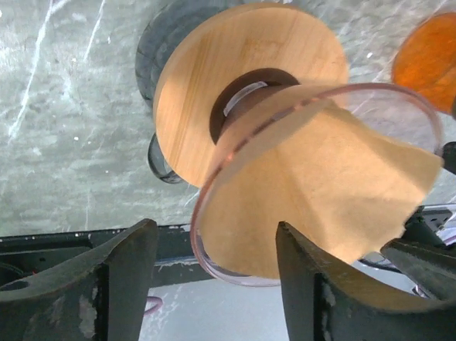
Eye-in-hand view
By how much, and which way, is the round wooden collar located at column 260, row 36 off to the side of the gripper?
21 mm right
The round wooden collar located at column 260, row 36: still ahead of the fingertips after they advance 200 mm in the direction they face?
no
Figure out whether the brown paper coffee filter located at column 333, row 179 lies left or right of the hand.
right
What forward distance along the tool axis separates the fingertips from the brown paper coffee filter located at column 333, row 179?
about 36 mm
